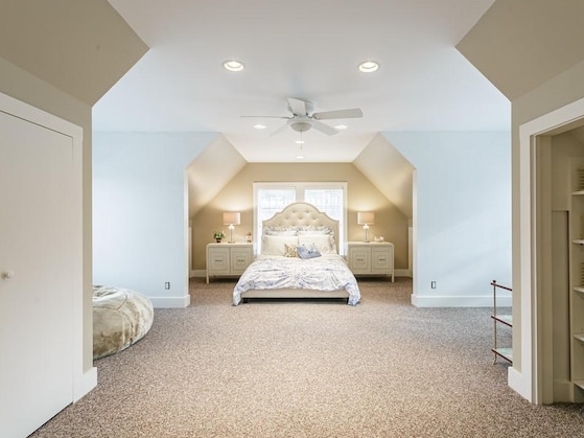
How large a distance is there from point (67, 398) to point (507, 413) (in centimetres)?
278

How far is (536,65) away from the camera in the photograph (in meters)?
1.91

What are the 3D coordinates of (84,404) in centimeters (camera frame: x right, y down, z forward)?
(-137, 122, 225)

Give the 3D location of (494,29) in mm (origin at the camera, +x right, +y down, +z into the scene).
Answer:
(1172, -1092, 1894)

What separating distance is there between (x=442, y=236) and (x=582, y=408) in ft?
8.69

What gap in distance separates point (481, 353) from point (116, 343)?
3286 mm

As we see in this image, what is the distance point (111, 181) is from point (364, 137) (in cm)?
356

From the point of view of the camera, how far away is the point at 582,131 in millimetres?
2035

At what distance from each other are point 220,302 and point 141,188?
6.39ft

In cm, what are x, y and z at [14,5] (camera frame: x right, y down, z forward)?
(-125, -96, 156)

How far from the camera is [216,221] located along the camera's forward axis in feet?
23.5

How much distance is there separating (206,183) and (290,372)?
13.4 ft

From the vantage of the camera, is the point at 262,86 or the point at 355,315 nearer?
the point at 262,86

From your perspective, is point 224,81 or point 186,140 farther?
point 186,140

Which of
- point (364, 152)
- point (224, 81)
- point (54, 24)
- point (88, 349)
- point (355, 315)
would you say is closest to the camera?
point (54, 24)

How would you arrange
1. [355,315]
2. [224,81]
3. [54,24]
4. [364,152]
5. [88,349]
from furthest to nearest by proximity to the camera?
[364,152]
[355,315]
[224,81]
[88,349]
[54,24]

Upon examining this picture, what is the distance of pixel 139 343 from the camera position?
334cm

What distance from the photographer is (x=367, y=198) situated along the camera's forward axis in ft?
23.1

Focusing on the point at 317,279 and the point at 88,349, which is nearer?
the point at 88,349

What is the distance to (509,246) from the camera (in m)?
4.53

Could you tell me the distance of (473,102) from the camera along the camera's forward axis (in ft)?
11.1

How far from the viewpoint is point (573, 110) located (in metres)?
1.78

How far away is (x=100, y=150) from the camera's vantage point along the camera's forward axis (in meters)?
4.63
